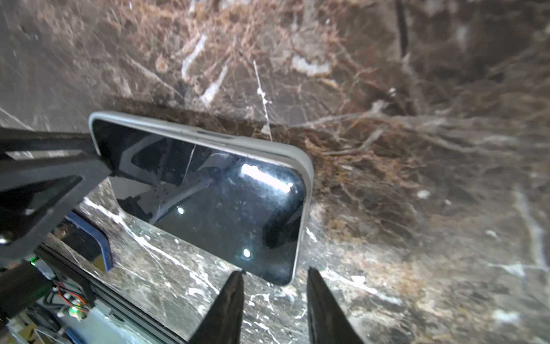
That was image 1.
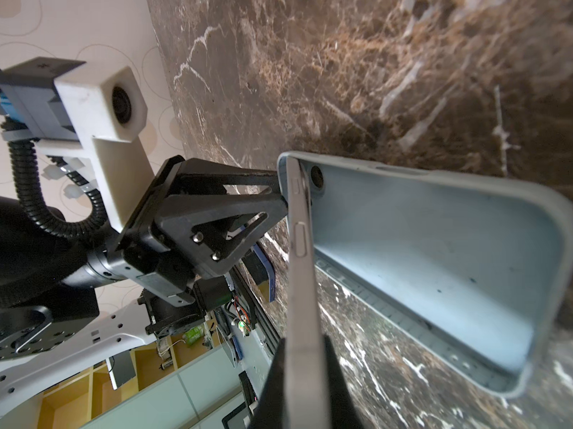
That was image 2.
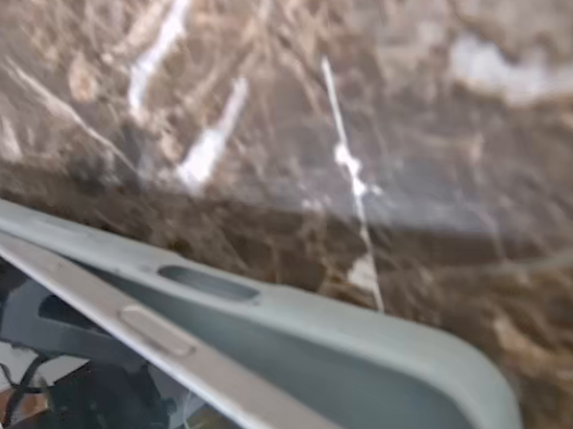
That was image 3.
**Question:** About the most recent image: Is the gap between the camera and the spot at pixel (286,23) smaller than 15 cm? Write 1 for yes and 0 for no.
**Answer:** 1

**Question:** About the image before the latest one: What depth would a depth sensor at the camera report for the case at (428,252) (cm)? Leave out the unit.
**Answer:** 9.6

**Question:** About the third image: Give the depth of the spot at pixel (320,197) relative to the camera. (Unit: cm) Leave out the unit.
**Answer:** 8.1

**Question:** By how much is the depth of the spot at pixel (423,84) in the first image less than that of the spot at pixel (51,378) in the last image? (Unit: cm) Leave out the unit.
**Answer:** 6.7

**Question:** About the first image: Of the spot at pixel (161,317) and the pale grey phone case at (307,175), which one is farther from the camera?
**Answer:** spot at pixel (161,317)

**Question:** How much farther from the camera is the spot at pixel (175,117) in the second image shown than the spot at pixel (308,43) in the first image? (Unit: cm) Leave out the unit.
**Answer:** 47.3

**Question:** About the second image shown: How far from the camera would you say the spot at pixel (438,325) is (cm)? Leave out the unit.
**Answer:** 10.2

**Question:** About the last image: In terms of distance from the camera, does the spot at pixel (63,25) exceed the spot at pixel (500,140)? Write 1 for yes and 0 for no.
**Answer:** 1

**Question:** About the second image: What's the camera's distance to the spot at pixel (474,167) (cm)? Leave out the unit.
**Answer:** 7.5

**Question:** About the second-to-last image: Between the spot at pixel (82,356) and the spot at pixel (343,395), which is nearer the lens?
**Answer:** spot at pixel (343,395)

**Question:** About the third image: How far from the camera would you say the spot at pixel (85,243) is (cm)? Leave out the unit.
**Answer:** 10.8

